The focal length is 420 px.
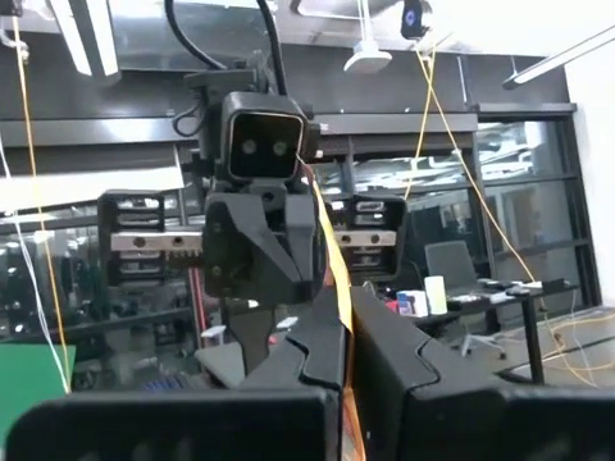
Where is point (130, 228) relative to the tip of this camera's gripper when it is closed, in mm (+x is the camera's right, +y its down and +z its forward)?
(-111, -20, 124)

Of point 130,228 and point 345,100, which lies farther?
point 345,100

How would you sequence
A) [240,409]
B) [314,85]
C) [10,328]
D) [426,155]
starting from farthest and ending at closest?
[426,155] > [314,85] > [10,328] > [240,409]

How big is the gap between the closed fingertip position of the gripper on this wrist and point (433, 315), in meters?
2.62

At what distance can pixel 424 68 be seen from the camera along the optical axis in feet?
14.96

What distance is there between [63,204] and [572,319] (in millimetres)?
5266

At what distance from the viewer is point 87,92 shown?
11.739 ft

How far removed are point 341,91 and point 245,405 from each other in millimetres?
4504

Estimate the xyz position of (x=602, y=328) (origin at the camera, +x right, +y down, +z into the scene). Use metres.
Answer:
(2.969, 0.984, 4.107)

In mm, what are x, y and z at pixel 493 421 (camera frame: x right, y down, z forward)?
(17, 17, 37)

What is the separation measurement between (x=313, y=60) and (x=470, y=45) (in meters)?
1.78

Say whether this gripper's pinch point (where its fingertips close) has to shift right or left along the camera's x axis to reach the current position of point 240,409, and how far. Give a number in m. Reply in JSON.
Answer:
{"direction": "left", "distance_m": 0.017}

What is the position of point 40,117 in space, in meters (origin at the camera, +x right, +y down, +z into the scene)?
(-2.244, -0.953, 3.467)

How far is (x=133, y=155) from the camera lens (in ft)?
12.47

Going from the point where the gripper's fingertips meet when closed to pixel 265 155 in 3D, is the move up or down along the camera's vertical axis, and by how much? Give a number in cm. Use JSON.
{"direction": "up", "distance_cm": 6.6}

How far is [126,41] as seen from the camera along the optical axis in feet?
10.96

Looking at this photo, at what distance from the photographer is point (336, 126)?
4226 millimetres

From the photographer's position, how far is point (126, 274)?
23.5cm

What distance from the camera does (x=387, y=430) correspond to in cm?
6.8

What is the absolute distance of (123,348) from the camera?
3649mm

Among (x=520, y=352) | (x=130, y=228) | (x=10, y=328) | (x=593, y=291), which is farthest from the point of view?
(x=593, y=291)

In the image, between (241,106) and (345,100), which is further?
(345,100)

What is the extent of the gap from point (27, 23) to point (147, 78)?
3.175 ft

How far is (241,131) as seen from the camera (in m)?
0.25

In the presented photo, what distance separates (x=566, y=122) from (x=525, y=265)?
6.518 ft

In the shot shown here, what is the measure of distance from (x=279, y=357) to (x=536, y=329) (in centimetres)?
362.3

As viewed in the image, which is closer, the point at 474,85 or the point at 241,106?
the point at 241,106
